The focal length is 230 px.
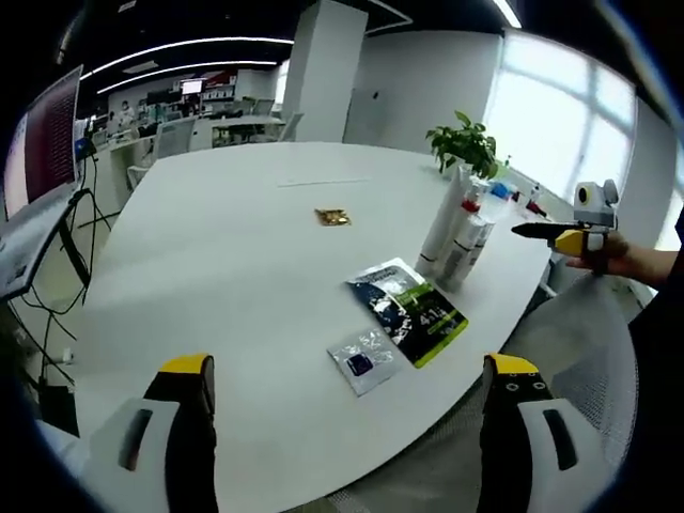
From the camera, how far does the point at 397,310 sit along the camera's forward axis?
0.932ft

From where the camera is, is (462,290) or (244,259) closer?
(244,259)

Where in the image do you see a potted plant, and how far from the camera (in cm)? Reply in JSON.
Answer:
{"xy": [466, 143], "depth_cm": 82.9}

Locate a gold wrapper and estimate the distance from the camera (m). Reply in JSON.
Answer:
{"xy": [332, 217], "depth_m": 0.459}

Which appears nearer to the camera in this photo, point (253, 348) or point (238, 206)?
point (253, 348)

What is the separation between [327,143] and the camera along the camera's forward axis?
1133mm

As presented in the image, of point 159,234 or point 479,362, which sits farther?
point 159,234

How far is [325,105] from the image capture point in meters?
2.565

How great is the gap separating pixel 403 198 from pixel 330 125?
9.120ft

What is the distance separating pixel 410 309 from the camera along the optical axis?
11.34 inches

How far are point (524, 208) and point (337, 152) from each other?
112.3 centimetres

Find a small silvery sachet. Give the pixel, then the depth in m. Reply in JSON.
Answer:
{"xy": [363, 362], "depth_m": 0.223}

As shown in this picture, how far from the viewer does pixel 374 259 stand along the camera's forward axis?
370 millimetres

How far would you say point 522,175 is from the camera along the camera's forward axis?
173.8 centimetres

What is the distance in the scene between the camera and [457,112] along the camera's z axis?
890 millimetres

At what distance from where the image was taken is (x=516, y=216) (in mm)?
830

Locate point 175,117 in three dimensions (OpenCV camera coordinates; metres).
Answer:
(-2.963, -2.408, 2.495)

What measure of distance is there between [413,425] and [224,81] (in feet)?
20.250

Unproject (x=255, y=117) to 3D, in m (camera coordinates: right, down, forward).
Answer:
(-1.227, -1.879, 2.460)

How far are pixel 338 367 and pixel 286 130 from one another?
196.8 centimetres

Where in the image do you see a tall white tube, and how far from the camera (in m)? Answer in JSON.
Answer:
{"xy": [441, 221], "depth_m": 0.301}
